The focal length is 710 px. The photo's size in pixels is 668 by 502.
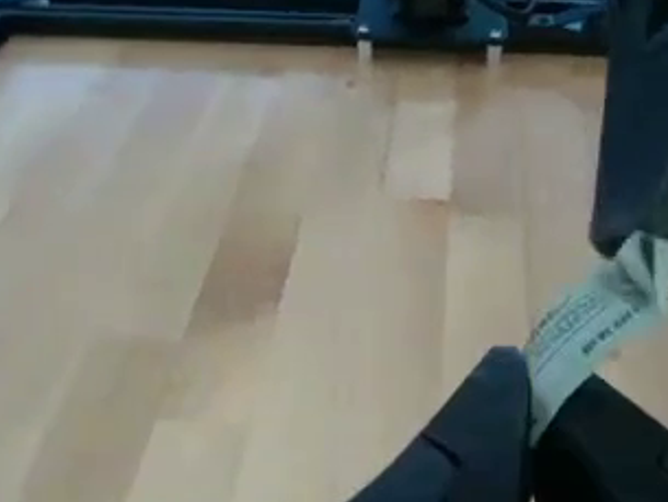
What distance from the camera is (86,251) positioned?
1.488 ft

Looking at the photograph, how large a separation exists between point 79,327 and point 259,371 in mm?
106

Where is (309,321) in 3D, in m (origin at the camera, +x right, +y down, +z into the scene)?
(-0.012, 0.039, 0.400)

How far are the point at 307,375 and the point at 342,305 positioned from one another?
0.166ft

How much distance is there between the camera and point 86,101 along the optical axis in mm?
574

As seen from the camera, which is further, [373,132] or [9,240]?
[373,132]

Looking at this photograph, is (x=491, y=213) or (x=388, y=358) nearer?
(x=388, y=358)

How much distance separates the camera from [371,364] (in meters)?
0.374

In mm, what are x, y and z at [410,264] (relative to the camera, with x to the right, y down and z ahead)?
(47, 8, 424)

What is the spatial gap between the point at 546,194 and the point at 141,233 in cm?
26.1

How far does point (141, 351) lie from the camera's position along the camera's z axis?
395mm

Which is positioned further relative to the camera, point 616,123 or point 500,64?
point 500,64

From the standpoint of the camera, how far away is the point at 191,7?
2.145ft

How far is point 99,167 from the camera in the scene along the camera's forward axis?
1.682 feet

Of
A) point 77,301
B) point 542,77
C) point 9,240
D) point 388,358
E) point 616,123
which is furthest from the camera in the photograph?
point 542,77

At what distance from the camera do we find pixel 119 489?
1.106 feet

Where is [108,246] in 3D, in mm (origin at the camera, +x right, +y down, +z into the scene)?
(-135, -3, 455)

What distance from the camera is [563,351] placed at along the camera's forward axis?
0.297 ft

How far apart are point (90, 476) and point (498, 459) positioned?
0.314 metres

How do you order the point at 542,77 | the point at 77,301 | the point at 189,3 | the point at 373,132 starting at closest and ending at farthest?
the point at 77,301
the point at 373,132
the point at 542,77
the point at 189,3

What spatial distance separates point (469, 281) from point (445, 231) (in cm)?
4.5

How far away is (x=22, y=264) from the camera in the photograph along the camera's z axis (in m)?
0.449

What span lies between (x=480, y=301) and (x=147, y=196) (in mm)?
232
